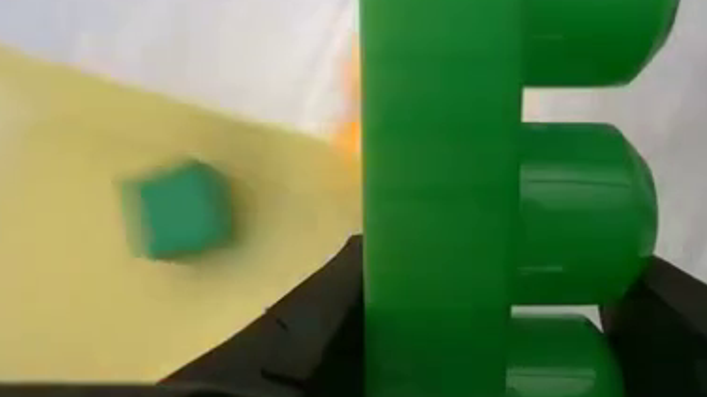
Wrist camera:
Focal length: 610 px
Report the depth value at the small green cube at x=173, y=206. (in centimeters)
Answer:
22.9
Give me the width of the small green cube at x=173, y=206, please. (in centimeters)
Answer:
4.0
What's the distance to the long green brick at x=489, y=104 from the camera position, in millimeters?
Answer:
69
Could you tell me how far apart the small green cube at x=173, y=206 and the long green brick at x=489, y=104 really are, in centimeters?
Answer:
19.1
